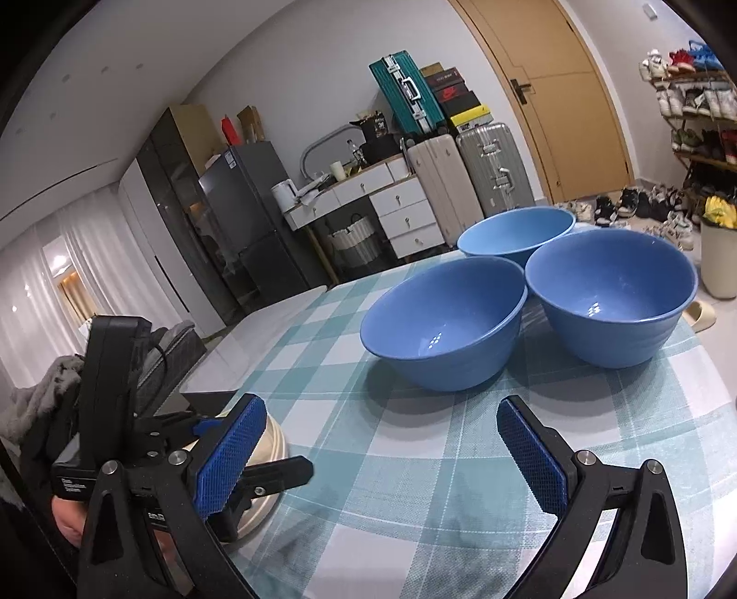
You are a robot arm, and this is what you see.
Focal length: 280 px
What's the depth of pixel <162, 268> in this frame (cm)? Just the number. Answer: 252.0
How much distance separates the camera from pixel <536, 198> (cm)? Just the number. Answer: 182.9
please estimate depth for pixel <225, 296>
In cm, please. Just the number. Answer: 257.5
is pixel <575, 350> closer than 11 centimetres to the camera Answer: No
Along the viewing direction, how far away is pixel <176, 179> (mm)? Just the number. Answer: 1915
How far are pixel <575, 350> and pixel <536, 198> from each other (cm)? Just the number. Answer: 217.8
